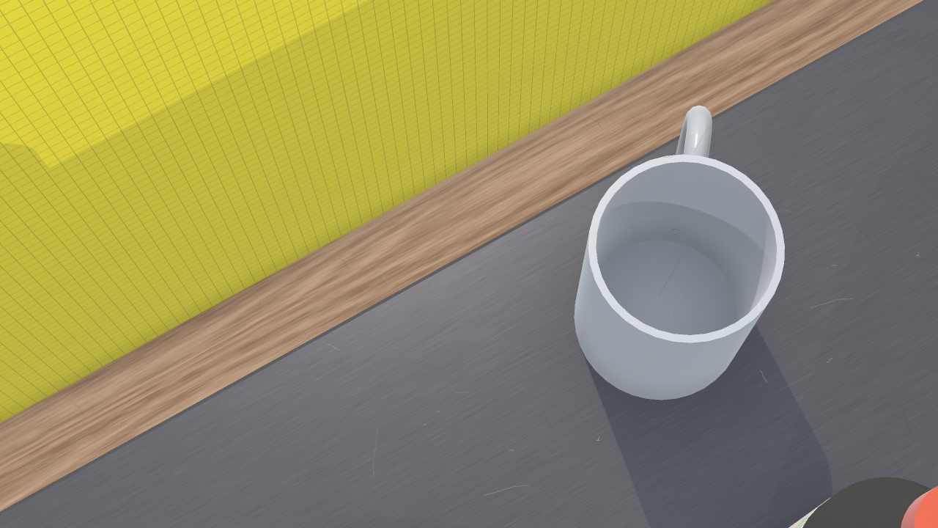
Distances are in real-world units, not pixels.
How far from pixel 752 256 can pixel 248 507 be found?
0.786 feet

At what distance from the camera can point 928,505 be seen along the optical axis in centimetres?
48.8

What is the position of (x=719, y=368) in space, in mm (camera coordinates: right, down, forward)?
(105, 44, 702)

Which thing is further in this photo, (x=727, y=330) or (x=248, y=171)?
(x=248, y=171)

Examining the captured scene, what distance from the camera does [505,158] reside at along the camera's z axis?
1.582 metres

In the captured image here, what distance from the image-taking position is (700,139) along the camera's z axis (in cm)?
66.5

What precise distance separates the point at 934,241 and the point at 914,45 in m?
0.095

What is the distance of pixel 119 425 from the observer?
1.516 meters

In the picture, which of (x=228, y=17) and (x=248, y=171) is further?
(x=248, y=171)

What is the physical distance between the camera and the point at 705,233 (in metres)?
0.721

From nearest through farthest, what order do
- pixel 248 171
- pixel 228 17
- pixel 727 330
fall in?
pixel 727 330
pixel 228 17
pixel 248 171

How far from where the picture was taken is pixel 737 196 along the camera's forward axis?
66.0cm

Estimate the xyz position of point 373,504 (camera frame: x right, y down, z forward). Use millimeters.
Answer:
(-41, 103, 721)

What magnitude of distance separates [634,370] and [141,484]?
218mm

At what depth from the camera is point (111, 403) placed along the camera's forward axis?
152.2 centimetres

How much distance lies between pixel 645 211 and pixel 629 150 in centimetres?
88.6

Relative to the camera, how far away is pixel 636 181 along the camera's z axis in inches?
25.81

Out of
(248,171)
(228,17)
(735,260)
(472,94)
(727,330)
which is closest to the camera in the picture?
(727,330)

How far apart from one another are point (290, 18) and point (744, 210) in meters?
0.512

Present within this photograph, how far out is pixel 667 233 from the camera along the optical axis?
2.421 feet

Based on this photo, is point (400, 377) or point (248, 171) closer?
point (400, 377)

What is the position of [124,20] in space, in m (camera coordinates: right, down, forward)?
(-0.203, -0.144, 0.989)

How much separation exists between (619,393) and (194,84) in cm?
48.8
